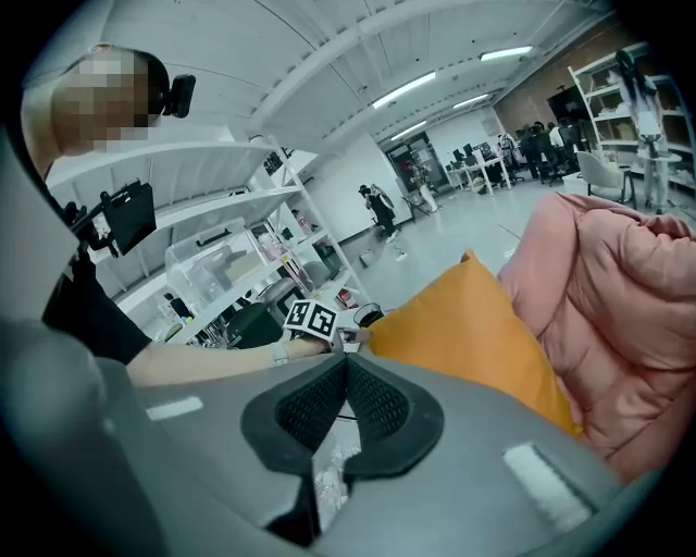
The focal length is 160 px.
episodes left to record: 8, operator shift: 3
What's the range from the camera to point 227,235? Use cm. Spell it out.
sixty-six centimetres
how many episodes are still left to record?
There are 8 episodes left to record.
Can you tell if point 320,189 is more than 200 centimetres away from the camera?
yes
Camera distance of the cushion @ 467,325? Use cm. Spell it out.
twenty-nine centimetres
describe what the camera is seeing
A fisheye view past a dark gripper shows an orange cushion beside a puffy pink item, a person with a blurred face on the left holding a device with square markers, and shelves and people in the room behind.
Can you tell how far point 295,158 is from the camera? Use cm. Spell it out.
three hundred fifty centimetres
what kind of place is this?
A large indoor lab or workshop-style office
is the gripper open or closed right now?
The gripper is partly open, with a gap between its jaws.
